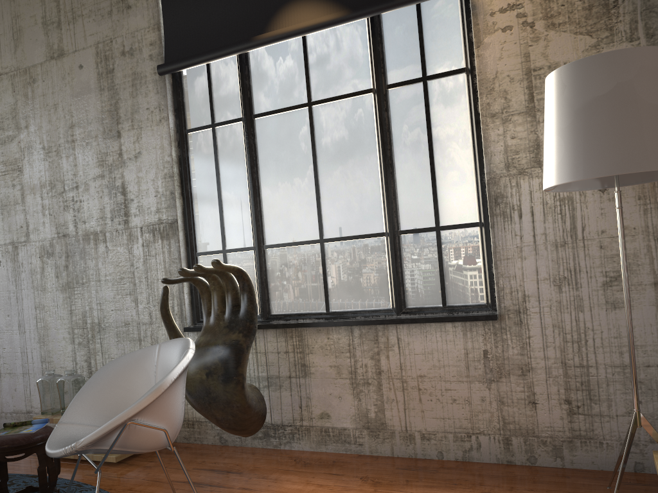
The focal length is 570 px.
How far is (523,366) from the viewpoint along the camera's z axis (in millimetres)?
3622

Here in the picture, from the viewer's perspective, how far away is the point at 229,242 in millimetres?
4653

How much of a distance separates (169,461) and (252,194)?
7.05ft

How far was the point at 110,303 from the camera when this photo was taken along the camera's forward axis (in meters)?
5.08

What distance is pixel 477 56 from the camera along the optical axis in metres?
3.67

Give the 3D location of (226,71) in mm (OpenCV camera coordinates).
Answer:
(-828, -1563, 4602)

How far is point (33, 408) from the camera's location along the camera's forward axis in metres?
5.55

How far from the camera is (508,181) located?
362 cm

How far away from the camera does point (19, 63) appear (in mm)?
5458

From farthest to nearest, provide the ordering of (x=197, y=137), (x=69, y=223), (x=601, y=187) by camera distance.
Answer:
(x=69, y=223)
(x=197, y=137)
(x=601, y=187)

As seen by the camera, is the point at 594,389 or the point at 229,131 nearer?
the point at 594,389

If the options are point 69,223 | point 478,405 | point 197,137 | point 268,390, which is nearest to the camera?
point 478,405

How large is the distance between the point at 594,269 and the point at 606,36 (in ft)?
4.52

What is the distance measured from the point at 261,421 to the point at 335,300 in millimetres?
1018

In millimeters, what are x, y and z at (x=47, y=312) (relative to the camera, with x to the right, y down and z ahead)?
(-2682, 452, 5422)

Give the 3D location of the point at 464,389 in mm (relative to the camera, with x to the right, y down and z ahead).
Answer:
(899, 832, 3784)

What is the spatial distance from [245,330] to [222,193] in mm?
1339

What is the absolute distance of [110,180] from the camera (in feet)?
16.5

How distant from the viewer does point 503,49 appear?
3600 mm

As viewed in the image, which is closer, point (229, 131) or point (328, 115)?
point (328, 115)

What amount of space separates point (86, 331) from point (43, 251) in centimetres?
91

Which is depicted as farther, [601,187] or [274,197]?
[274,197]

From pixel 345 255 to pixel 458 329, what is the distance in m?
0.99
